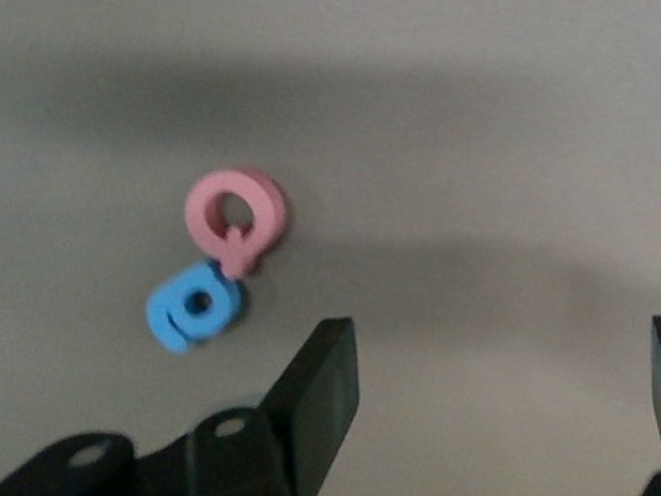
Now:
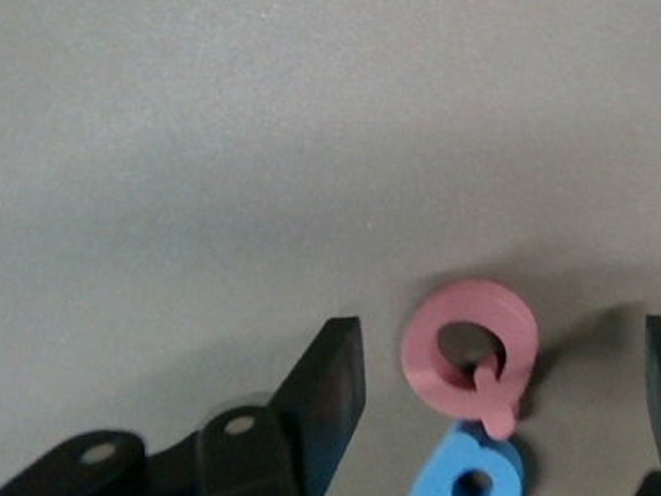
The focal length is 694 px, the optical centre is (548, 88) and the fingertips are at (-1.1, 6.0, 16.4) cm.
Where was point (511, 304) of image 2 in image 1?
[270, 195]
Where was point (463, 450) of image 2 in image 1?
[201, 275]
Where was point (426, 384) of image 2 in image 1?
[195, 223]
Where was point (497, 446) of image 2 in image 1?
[224, 281]
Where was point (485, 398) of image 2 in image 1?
[229, 248]
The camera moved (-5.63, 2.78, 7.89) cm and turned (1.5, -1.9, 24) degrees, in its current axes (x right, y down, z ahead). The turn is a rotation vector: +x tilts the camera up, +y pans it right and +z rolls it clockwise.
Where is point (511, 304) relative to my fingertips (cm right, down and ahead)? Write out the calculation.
In image 1: (270, 195)
Lens distortion: small
Corrected for the turn = (270, 195) rotated by (-1.5, 1.9, -24) degrees = (365, 311)
Disparity in x = 365 - 511 = -146 px
Pixels from centre = 365 - 548 = -183 px
Depth = (focal length * move right - pixels from centre * move ahead) / disparity = (694 * (-5.63) - (-183) * 7.89) / (-146) = (-3907.22 - (-1443.87)) / (-146) = -2463.35 / (-146) = 16.9 cm
Right of the camera = (x - centre x) * depth / focal length = (511 - 548) * 16.9 / 694 = -0.9 cm
Down from the camera = (y - centre y) * depth / focal length = (304 - 88) * 16.9 / 694 = 5.3 cm
Offset = (right, down, depth) - fingertips = (-0.9, 5.3, 16.9) - (-1.1, 6.0, 16.4) = (0.2, -0.7, 0.5) cm
Would closing now pinch that exact spot? maybe
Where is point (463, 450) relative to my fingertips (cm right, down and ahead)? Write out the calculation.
In image 1: (201, 275)
Lens distortion: small
Corrected for the turn = (201, 275) rotated by (-1.5, 1.9, -24) degrees = (334, 412)
Disparity in x = 334 - 463 = -129 px
Pixels from centre = 334 - 548 = -214 px
Depth = (focal length * move right - pixels from centre * move ahead) / disparity = (694 * (-5.63) - (-214) * 7.89) / (-129) = (-3907.22 - (-1688.46)) / (-129) = -2218.76 / (-129) = 17.2 cm
Right of the camera = (x - centre x) * depth / focal length = (463 - 548) * 17.2 / 694 = -2.1 cm
Down from the camera = (y - centre y) * depth / focal length = (450 - 88) * 17.2 / 694 = 9.0 cm
Offset = (right, down, depth) - fingertips = (-2.1, 9.0, 17.2) - (-1.1, 6.0, 16.4) = (-1.0, 3.0, 0.8) cm
Would closing now pinch that exact spot? no
